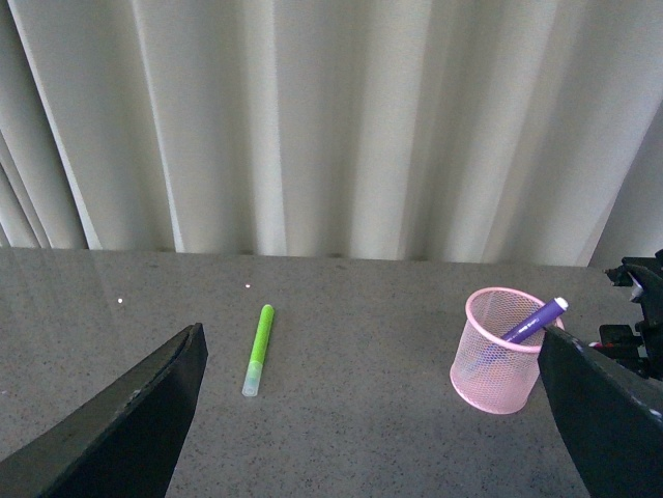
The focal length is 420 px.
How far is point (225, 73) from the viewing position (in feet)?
1.755

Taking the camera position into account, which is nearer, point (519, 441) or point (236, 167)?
point (519, 441)

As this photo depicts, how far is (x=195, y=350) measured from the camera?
0.307 ft

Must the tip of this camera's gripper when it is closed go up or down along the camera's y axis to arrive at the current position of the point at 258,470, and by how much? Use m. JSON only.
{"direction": "down", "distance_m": 0.165}

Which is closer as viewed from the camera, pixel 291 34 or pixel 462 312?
pixel 291 34

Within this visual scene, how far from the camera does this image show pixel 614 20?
1.629ft

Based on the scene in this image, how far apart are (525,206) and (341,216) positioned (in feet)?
0.958

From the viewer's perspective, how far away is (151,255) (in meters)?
0.652

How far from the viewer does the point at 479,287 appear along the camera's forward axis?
61.0cm

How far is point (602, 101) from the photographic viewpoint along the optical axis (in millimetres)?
541

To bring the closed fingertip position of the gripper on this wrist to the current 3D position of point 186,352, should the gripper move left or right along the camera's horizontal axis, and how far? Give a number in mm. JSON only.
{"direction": "left", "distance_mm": 40}

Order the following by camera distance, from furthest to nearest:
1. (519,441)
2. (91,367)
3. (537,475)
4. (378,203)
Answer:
(378,203)
(91,367)
(519,441)
(537,475)

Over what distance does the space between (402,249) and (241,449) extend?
15.62 inches

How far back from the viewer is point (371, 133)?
55.8 centimetres

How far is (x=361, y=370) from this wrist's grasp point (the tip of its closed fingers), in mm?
375

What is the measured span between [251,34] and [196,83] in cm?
9.6

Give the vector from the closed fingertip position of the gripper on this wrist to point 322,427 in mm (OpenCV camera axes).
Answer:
(-17, 144, 294)

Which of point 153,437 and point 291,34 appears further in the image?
point 291,34

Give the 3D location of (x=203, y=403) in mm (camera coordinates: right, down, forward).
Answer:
(-128, 149, 414)

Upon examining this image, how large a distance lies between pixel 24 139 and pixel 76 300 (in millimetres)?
228

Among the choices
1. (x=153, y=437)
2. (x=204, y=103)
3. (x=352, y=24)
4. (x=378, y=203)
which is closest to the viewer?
(x=153, y=437)

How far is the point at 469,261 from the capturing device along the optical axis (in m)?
0.669

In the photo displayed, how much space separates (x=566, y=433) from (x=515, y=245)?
65.4 cm

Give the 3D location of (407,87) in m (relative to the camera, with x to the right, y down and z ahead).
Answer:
(0.095, -0.207, 0.511)

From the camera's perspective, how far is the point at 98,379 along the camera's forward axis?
0.435 m

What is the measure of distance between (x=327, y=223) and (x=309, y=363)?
0.253 m

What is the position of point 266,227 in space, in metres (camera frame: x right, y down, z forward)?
(-0.100, -0.042, 0.641)
